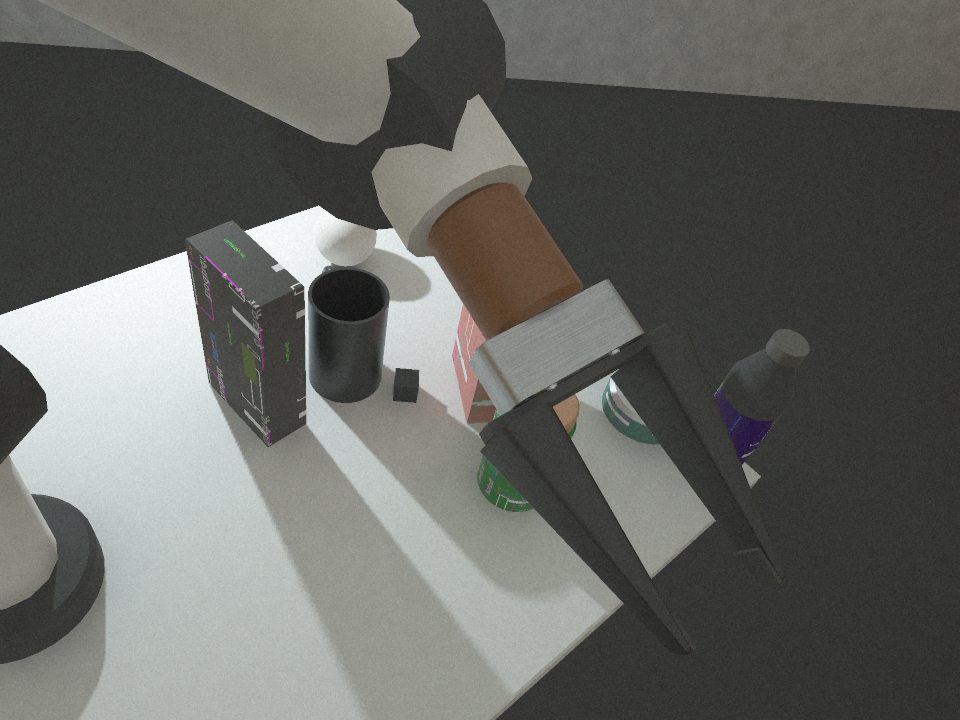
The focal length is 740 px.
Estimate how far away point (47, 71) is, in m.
2.441
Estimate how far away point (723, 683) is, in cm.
146.0
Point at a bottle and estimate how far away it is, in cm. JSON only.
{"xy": [760, 390], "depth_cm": 60.4}
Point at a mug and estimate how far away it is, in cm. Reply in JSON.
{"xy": [346, 343], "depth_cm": 62.5}
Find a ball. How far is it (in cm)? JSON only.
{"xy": [343, 240], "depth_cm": 76.0}
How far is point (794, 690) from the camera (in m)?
1.475
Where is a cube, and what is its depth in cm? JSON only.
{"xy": [406, 385], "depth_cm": 68.4}
